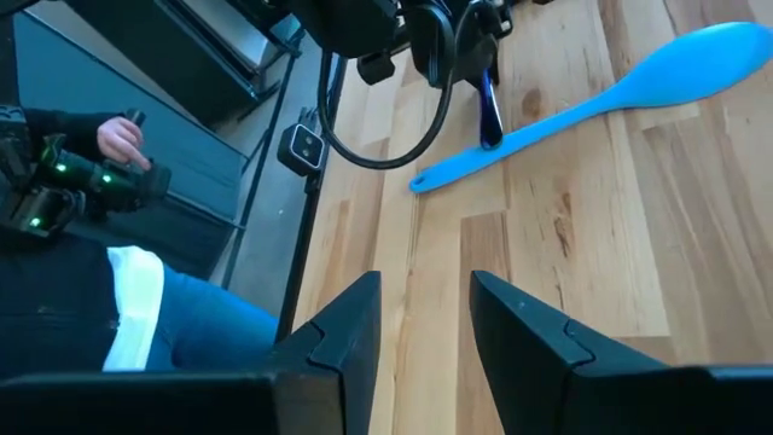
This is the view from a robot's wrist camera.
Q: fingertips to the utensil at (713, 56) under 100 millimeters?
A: no
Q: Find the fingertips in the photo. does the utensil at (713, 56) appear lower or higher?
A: higher
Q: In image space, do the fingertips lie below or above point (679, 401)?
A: above
